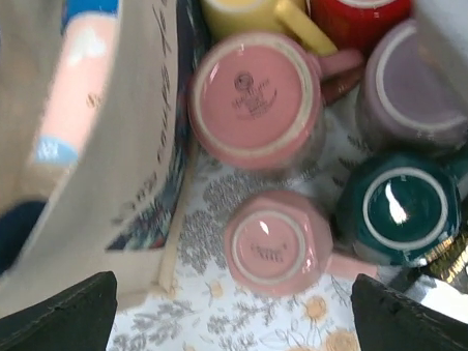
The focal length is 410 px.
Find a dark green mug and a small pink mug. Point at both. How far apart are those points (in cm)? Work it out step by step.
Dark green mug: pixel (397, 213), depth ≈ 23.5 cm
Small pink mug: pixel (280, 244), depth ≈ 25.4 cm
Offset across the image ≈ 6.9 cm
Depth offset = 25.4 - 23.5 = 1.9 cm
Distance = √(offset across the image² + depth offset²) = √(6.9² + 1.9²) = 7.2 cm
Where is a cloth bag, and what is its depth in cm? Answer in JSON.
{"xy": [112, 215], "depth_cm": 19.6}
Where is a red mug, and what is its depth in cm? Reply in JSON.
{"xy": [355, 8], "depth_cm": 26.3}
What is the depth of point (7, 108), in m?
0.342
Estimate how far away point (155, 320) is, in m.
0.399
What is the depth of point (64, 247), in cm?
17.2
